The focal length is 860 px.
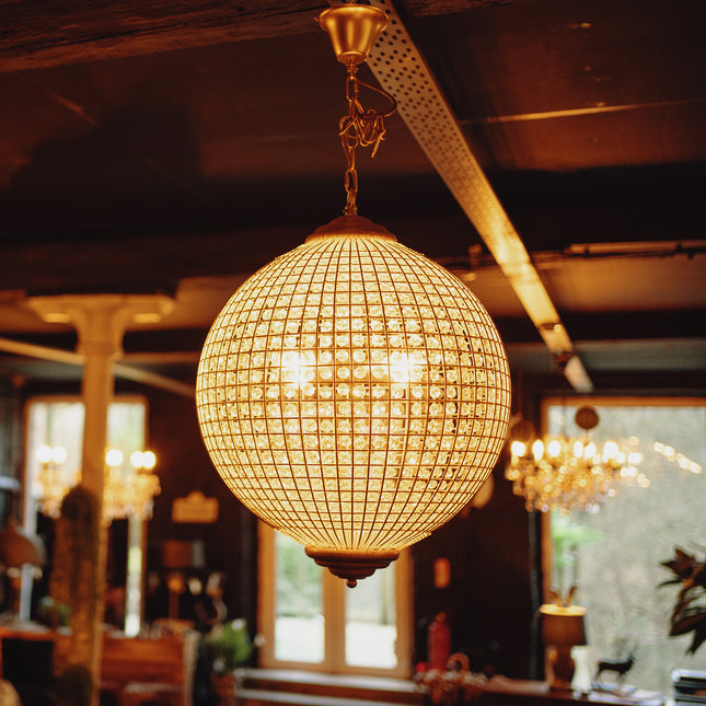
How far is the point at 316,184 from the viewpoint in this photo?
161 inches

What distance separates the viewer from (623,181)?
396 centimetres

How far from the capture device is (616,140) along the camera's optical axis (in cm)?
351

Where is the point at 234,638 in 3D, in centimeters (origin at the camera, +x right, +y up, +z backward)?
(-125, -302, -909)

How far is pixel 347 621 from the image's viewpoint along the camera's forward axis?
10.1 metres

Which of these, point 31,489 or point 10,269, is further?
point 31,489

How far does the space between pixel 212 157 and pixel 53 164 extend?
2.48ft

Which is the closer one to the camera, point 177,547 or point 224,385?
point 224,385

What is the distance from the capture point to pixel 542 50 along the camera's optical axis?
2.75m

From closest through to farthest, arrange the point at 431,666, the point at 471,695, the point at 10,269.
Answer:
the point at 10,269, the point at 471,695, the point at 431,666

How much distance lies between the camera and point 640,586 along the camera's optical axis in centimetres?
899

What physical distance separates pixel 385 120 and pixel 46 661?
6971 millimetres

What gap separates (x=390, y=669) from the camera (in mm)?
9789

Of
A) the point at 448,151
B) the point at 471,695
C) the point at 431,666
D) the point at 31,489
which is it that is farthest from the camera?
the point at 31,489

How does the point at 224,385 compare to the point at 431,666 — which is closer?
the point at 224,385

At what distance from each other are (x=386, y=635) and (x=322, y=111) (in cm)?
793

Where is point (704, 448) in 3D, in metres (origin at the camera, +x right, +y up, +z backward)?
(3.70, -1.00, -9.06)

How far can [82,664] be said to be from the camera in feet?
17.8

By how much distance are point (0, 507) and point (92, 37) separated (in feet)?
34.4

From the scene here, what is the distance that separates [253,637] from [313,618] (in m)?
0.76

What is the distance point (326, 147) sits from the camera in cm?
362

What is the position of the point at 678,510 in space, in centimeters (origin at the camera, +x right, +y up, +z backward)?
(342, -166, -905)

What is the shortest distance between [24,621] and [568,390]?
720 cm
